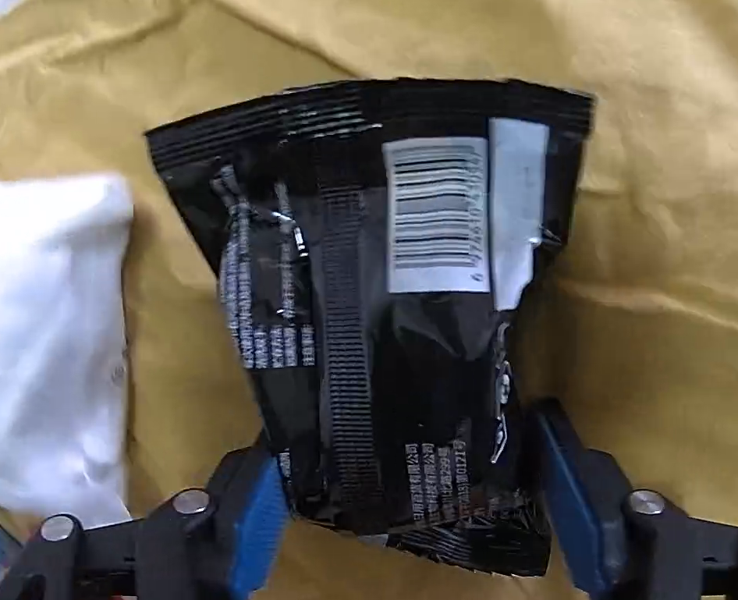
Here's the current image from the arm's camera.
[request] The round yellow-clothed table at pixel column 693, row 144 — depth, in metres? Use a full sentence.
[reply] The round yellow-clothed table at pixel column 693, row 144 sits 0.081 m from the camera.
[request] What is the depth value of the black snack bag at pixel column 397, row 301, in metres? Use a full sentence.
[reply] The z-distance from the camera to the black snack bag at pixel column 397, row 301 is 0.078 m.
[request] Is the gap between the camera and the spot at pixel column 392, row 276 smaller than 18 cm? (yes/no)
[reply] Yes.
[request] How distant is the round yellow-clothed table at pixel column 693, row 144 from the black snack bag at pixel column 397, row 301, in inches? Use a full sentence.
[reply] The straight-line distance between the black snack bag at pixel column 397, row 301 and the round yellow-clothed table at pixel column 693, row 144 is 2.8 in.
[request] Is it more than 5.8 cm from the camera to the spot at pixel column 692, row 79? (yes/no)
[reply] Yes.
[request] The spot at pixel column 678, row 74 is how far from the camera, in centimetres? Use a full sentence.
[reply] The range from the camera to the spot at pixel column 678, row 74 is 8.0 cm.
